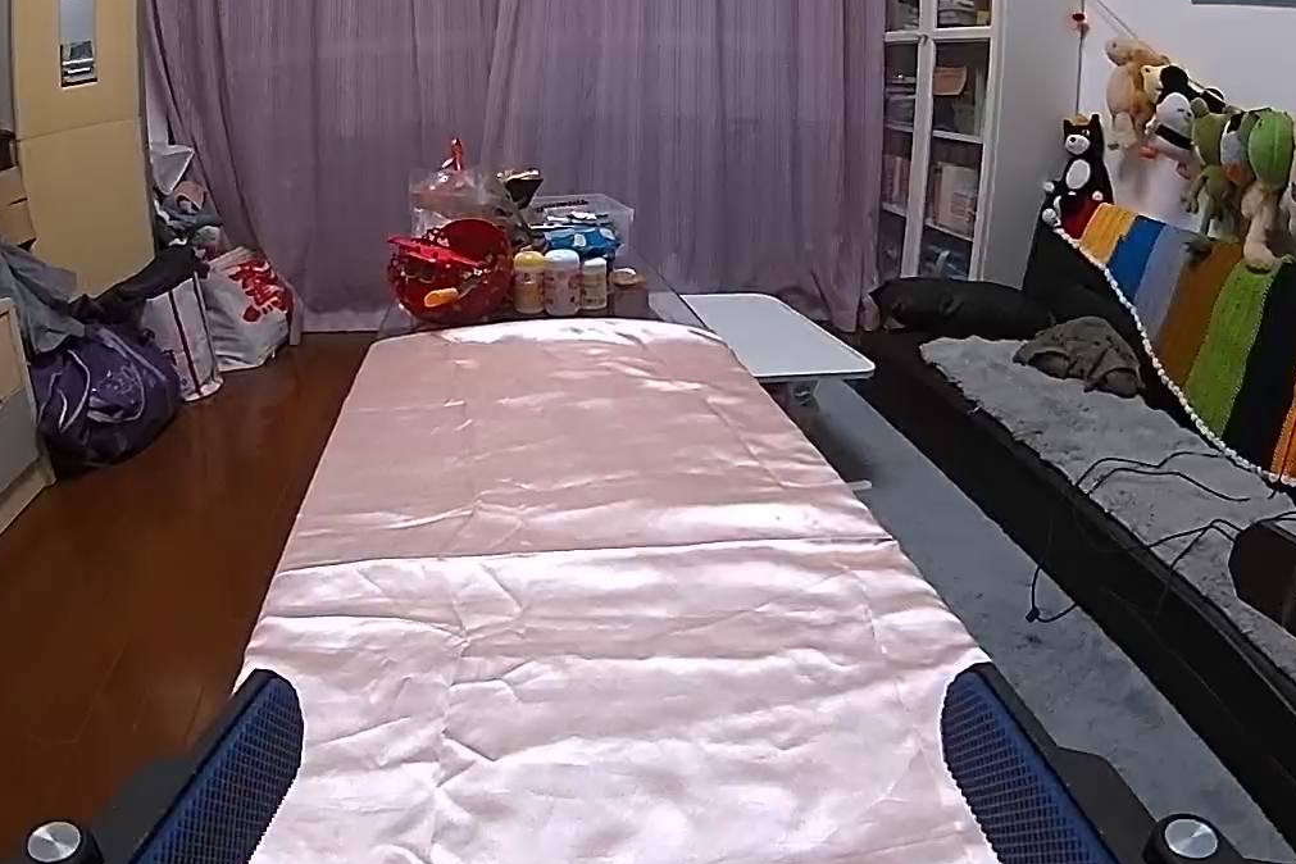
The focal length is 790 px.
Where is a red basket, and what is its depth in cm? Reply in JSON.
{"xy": [480, 289], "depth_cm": 124.2}
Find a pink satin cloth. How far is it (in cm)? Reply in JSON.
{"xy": [622, 799], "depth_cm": 42.1}
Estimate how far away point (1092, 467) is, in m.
1.215
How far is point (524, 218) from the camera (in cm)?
142.3
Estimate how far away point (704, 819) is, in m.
0.407
